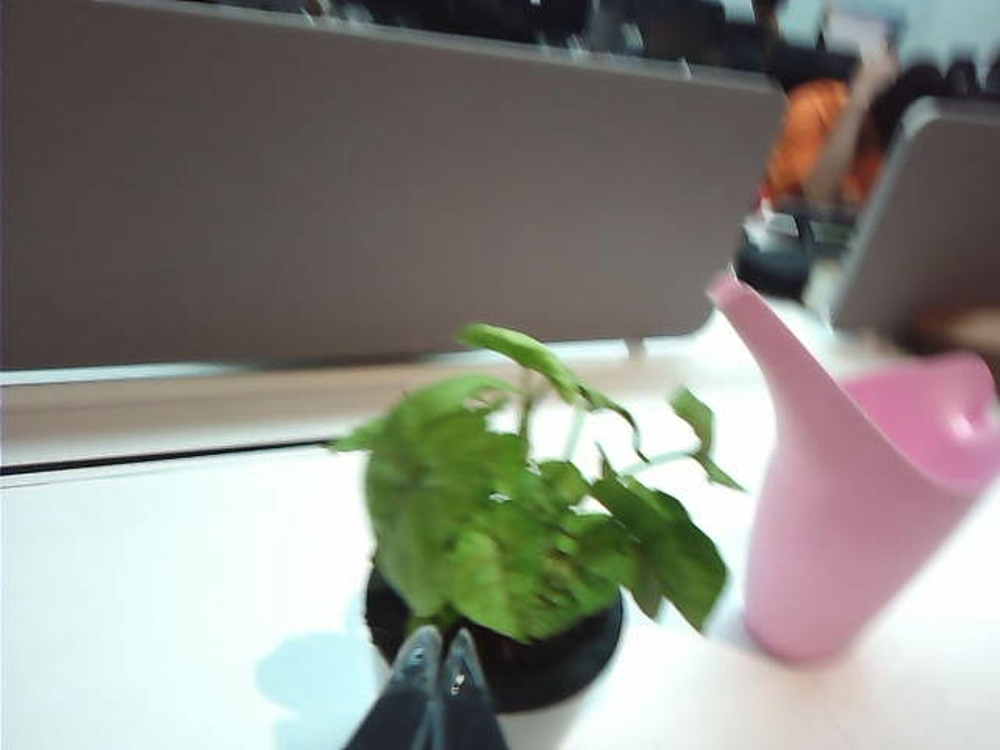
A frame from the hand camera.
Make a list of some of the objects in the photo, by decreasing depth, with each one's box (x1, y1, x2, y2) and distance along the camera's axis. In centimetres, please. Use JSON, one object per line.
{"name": "gray desk divider panel", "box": [833, 100, 1000, 334], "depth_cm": 96.2}
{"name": "gray desk divider panel", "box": [3, 0, 783, 370], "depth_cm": 60.1}
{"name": "pink watering can", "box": [708, 273, 1000, 661], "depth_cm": 40.1}
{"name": "green potted plant", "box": [331, 323, 739, 711], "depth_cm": 28.4}

